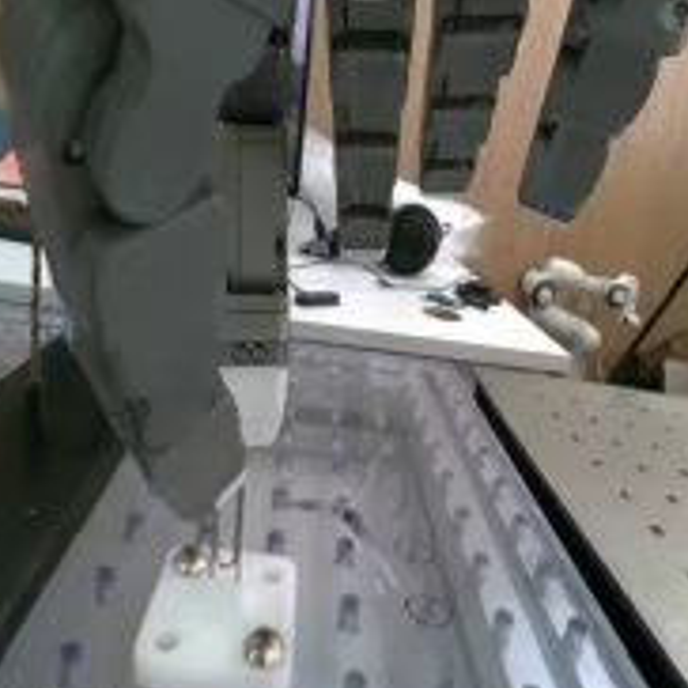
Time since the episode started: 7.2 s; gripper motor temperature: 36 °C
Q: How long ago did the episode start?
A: 7.2 seconds ago
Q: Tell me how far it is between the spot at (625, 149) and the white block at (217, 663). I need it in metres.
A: around 3.063 m
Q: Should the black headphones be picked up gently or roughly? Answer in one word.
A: Gently
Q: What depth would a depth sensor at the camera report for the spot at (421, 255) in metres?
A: around 0.936 m
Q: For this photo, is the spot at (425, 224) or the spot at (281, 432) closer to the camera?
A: the spot at (281, 432)
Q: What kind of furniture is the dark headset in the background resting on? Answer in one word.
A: Table
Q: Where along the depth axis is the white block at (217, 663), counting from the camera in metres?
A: around 0.127 m
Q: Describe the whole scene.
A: Large grey robotic fingers fill the top and left of the view, above a translucent surface dotted with small purplish marks. A white block with metal screws sits near the bottom, and a perforated metal plate is on the right. Behind them are a white table with a few items on it, a white robot arm and a wood-toned wall.
